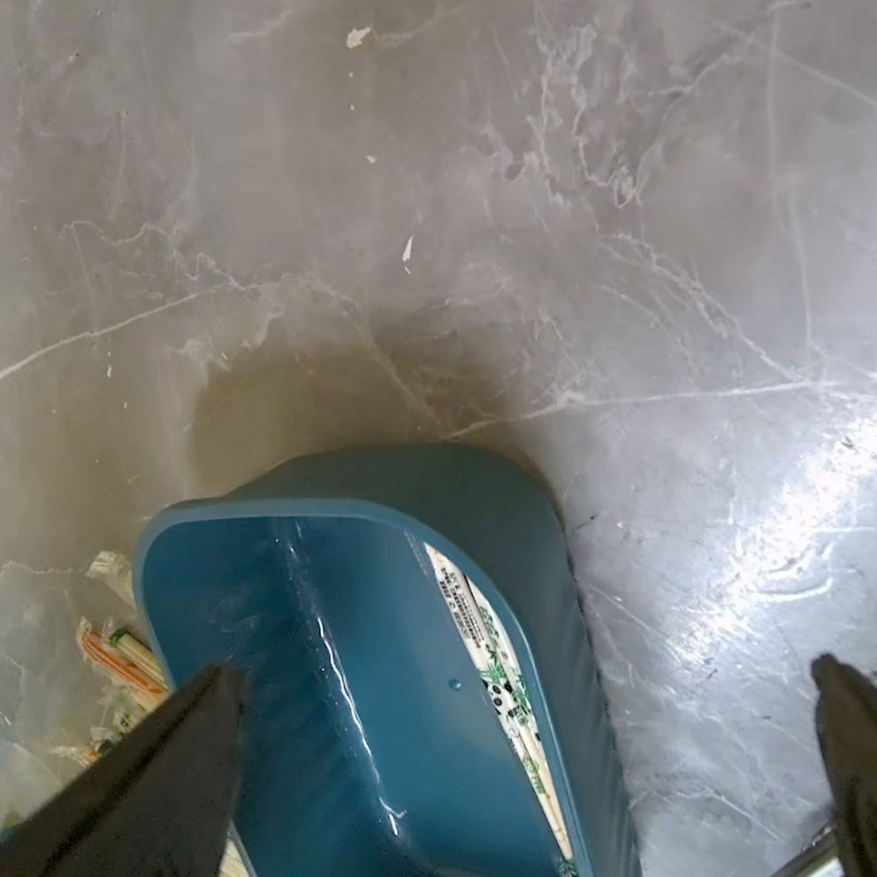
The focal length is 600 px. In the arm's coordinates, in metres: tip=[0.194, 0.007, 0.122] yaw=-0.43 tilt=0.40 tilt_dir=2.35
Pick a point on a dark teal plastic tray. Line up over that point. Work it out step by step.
Dark teal plastic tray: at (286, 586)
Going straight down, the gripper lands at: (642, 402)
Error right in the image ≈ -0.151 m
Error up in the image ≈ -0.102 m
Image right, in the arm's axes = (cos(yaw), sin(yaw)) = (cos(-0.43), sin(-0.43)) = (0.909, -0.417)
Image up, in the arm's axes = (-sin(yaw), cos(yaw)) = (0.417, 0.909)
Move = error right * image right + error up * image up = -0.151 * (0.909, -0.417) + (-0.102) * (0.417, 0.909) = (-0.180, -0.030) m
Target = tip + move = (0.194, 0.007) + (-0.180, -0.030) = (0.014, -0.023) m
Length of the move = sqrt((-0.180)^2 + (-0.030)^2) = 0.182 m
Lined up before moving (within 0.02 m)? 0.182 >= 0.02, so no
